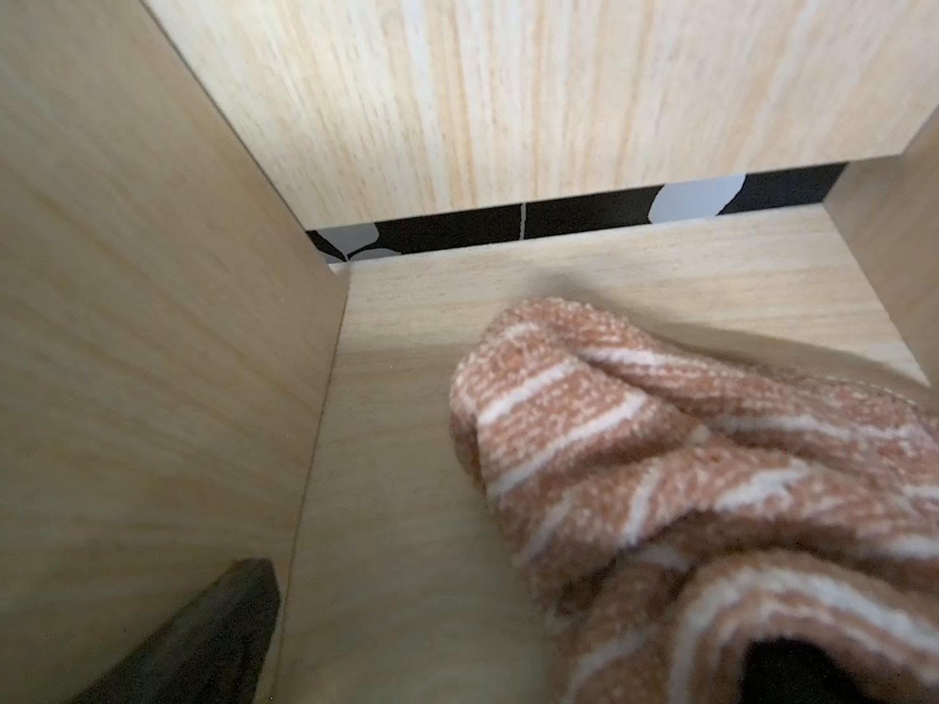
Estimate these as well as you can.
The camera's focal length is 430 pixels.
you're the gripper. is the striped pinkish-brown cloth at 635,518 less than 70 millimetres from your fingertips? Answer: Yep
